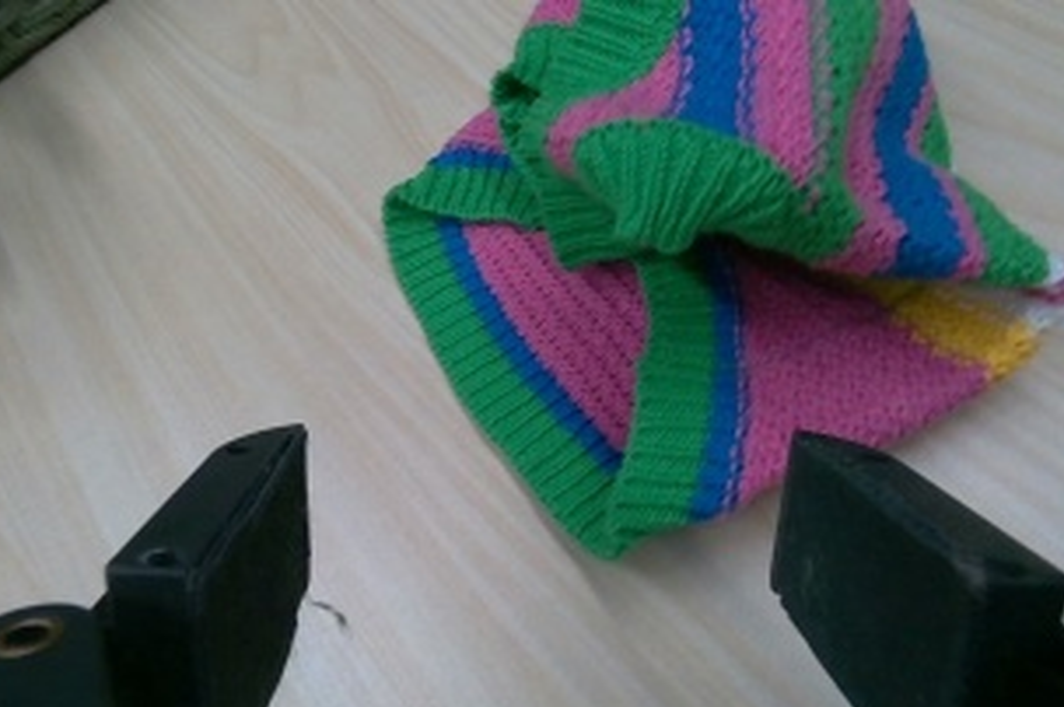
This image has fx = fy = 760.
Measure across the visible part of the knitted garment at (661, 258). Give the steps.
Actual span: about 13.4 cm
Edges: (456, 383), (931, 94)
Apparent span = sqrt((931 - 456)^2 + (383 - 94)^2) = 556 px
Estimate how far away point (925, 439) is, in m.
0.175
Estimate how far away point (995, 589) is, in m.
0.064
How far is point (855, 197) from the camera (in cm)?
15.2
